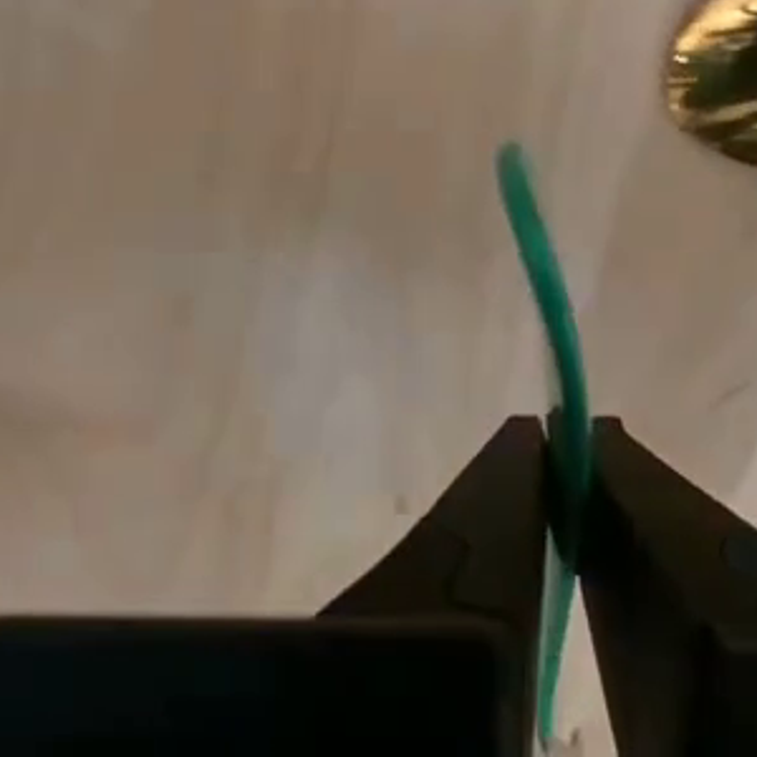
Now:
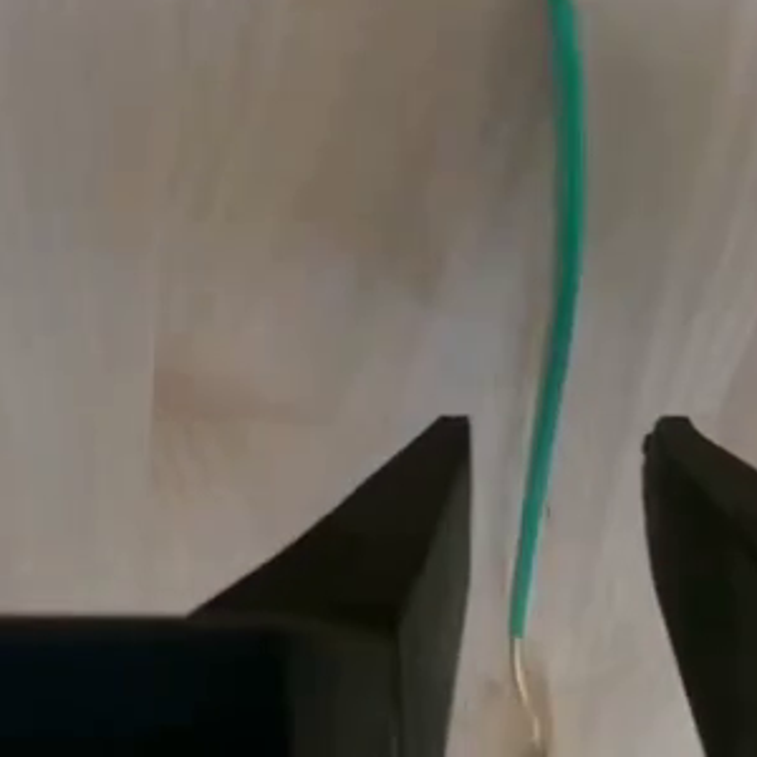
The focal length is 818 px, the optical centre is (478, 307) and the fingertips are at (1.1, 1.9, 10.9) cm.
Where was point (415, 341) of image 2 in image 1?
[238, 340]
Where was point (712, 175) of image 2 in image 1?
[531, 155]
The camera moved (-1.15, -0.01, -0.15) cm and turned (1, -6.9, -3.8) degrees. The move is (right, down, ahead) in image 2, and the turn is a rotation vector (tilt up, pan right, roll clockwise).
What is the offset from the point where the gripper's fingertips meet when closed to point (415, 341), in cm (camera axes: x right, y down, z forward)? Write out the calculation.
Match in image 1: (238, 340)
Lens distortion: small
Corrected for the turn = (238, 340) rotated by (-1, 6.9, 3.8) degrees = (340, 341)
Shift in x = 340 − 415 = -75 px
Pixels from centre = 340 − 478 = -138 px
Depth = (focal length × move right − pixels from centre × move ahead) / shift = (818 × (-1.15) − (-138) × (-0.15)) / (-75) = (-940.7 − 20.7) / (-75) = -961.4 / (-75) = 12.8 cm
Right of the camera = (x − centre x) × depth / focal length = (415 − 478) × 12.8 / 818 = -1.0 cm
Down from the camera = (y − centre y) × depth / focal length = (341 − 307) × 12.8 / 818 = 0.5 cm
From the fingertips = (right, down, depth) − fingertips = (-1.0, 0.5, 12.8) − (1.1, 1.9, 10.9) = (-2.1, -1.4, 1.9) cm
Between the fingers? no
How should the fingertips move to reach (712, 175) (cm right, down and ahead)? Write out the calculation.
Match in image 1: (531, 155)
Lens distortion: small
Corrected for the turn = (531, 155) rotated by (-1, 6.9, 3.8) degrees = (640, 175)
Shift in x = 640 − 712 = -72 px
Pixels from centre = 640 − 478 = 162 px
Depth = (focal length × move right − pixels from centre × move ahead) / shift = (818 × (-1.15) − 162 × (-0.15)) / (-72) = (-940.7 − (-24.3)) / (-72) = -916.4 / (-72) = 12.7 cm
Right of the camera = (x − centre x) × depth / focal length = (712 − 478) × 12.7 / 818 = 3.6 cm
Down from the camera = (y − centre y) × depth / focal length = (175 − 307) × 12.7 / 818 = -2.0 cm
From the fingertips = (right, down, depth) − fingertips = (3.6, -2.0, 12.7) − (1.1, 1.9, 10.9) = (2.5, -3.9, 1.8) cm
Between the fingers? no
